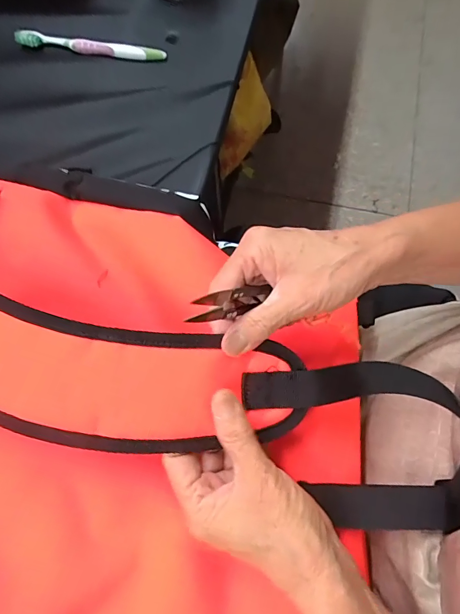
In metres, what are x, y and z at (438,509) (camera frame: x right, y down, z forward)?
(0.137, 0.133, 0.252)

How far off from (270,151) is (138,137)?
87.1 centimetres

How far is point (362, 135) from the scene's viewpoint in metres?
1.368

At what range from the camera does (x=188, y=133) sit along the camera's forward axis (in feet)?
1.421

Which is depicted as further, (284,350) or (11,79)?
(11,79)

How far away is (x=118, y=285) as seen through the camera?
1.112ft

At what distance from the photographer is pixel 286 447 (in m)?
0.286

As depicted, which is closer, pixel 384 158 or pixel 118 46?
pixel 118 46

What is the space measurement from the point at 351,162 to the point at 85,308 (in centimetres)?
123.5

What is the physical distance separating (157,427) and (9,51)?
0.512m

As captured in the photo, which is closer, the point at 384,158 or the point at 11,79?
the point at 11,79

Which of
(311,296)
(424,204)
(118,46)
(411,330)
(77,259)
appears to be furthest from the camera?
(424,204)

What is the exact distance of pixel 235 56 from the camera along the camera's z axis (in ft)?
1.602

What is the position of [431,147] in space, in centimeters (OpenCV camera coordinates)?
(73.6, -58.2, 140.1)

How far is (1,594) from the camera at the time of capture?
0.255 m

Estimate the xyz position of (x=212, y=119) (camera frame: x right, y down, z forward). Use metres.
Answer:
(-0.020, -0.214, 0.438)

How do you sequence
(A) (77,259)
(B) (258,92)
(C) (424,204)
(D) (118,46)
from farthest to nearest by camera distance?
(C) (424,204), (B) (258,92), (D) (118,46), (A) (77,259)

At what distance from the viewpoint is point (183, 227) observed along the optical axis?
1.133ft

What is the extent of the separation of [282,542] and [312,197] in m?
1.143

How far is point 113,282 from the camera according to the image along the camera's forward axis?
0.340 m

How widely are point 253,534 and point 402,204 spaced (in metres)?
1.225

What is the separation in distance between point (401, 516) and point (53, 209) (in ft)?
1.208

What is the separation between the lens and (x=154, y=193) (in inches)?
14.83
